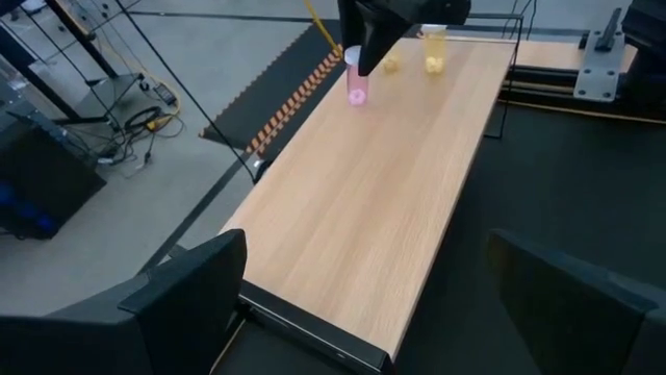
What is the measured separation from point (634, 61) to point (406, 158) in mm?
387

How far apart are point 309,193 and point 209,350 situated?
0.252m

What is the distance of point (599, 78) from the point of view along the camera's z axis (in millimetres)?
502

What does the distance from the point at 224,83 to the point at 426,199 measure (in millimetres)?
2591

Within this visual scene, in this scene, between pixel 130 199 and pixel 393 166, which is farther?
pixel 130 199

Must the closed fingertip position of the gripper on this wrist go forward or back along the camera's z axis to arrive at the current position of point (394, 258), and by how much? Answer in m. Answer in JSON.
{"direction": "forward", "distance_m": 0.159}

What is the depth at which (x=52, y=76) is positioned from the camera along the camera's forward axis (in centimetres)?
317.1

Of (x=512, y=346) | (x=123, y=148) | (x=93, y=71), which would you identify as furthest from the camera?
(x=93, y=71)

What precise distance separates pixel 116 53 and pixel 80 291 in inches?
96.11

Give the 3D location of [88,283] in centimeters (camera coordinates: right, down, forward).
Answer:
(-123.4, 46.6, 166.8)

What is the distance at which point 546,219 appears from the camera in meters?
0.416

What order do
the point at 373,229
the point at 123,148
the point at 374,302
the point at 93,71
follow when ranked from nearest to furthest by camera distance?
the point at 374,302
the point at 373,229
the point at 123,148
the point at 93,71

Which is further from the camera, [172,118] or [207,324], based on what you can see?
[172,118]

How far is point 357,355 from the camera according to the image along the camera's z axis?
0.664ft

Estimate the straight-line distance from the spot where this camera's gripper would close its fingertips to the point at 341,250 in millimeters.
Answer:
178

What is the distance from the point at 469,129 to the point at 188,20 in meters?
4.080

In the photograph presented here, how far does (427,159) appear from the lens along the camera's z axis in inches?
12.79

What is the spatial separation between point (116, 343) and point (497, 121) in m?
0.577

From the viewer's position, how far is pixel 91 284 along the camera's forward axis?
166.0cm

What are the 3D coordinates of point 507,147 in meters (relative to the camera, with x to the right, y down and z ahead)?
(0.255, -0.064, 0.497)

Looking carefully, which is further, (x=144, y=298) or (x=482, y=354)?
(x=482, y=354)

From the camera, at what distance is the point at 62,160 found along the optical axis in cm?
191.1

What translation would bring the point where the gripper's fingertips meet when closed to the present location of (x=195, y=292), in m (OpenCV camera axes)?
(-0.041, 0.004, -0.035)

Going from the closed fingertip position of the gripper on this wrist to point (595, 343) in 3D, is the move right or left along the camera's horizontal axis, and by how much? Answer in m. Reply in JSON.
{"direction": "right", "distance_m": 0.043}

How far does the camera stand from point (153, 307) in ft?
0.203

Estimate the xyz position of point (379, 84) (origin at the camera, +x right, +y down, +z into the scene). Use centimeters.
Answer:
(5.4, -13.1, 41.7)

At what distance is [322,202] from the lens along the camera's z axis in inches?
12.67
